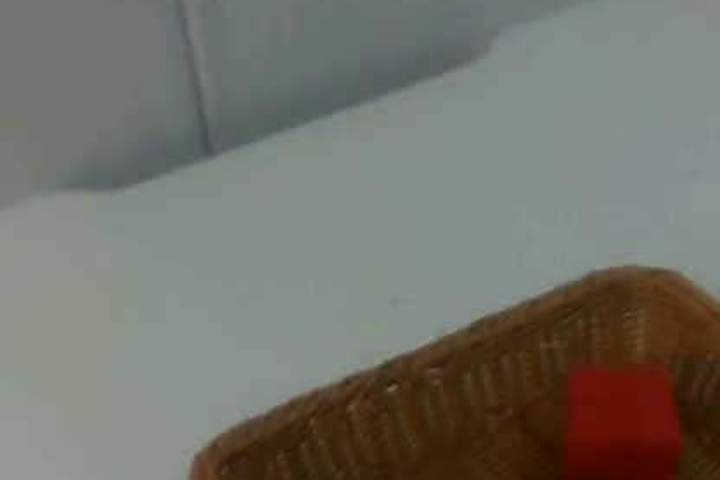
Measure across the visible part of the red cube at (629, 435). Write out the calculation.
Actual size ≈ 5.2 cm
Edges: (565, 434), (680, 437)
Apparent size = √((680 − 565)² + (437 − 434)²) = 115 px
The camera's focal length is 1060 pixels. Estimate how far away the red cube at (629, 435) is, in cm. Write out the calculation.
Distance = focal length × actual size / apparent size = 1060 × 5.2 / 115 = 47.9 cm
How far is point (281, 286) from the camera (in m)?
0.702
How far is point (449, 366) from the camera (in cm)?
55.2
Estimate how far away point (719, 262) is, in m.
0.686
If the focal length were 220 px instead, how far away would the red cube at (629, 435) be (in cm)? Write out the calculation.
Distance = focal length × actual size / apparent size = 220 × 5.2 / 115 = 9.9 cm
